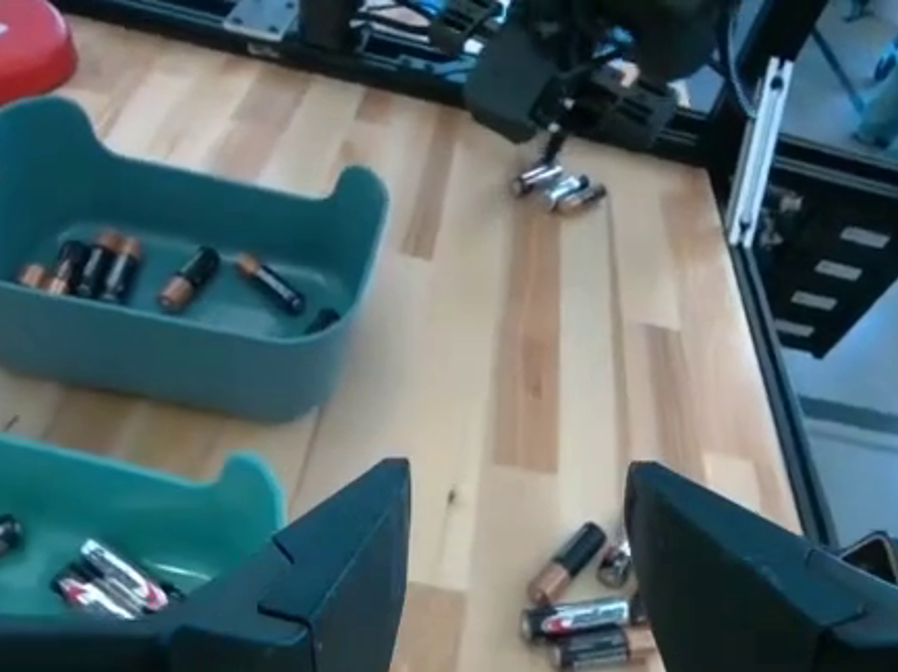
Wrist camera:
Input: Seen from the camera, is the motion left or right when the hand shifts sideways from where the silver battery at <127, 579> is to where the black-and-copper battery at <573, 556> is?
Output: right
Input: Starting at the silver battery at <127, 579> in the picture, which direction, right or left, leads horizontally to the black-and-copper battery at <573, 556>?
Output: right
